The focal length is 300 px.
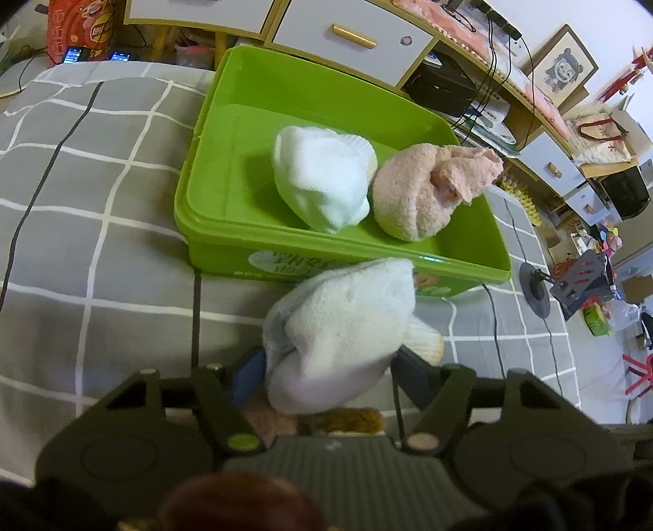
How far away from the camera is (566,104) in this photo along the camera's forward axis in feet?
2.937

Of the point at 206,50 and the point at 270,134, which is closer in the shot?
the point at 270,134

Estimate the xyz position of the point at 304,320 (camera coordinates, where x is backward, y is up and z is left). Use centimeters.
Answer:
(-13.0, -1.7, 1.2)

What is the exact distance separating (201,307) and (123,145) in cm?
15.1

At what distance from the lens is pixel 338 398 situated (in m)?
0.137

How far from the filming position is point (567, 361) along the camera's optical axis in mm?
344

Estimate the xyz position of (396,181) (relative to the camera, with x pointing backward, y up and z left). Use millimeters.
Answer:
(-226, 77, -49)

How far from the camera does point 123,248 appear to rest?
0.156 meters

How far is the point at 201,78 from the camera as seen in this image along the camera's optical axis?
0.252 metres

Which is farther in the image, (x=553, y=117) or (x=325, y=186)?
(x=553, y=117)

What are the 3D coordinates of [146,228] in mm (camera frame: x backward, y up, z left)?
(-168, 34, 121)

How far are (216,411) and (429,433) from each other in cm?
5.4

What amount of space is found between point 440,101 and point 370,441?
0.908 meters

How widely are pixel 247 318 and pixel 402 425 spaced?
13.3 centimetres

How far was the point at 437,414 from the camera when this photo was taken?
69 mm

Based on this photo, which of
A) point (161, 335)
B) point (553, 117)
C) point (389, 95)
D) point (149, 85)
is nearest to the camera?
point (161, 335)

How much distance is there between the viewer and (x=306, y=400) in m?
0.133

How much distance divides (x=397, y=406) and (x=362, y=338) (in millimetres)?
102

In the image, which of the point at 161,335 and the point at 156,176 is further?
the point at 156,176

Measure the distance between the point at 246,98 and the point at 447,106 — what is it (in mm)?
720

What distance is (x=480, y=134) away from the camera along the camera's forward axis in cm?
83.5

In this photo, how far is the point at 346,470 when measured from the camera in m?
0.051

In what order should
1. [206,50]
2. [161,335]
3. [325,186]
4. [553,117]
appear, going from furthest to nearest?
[553,117] > [206,50] > [325,186] > [161,335]
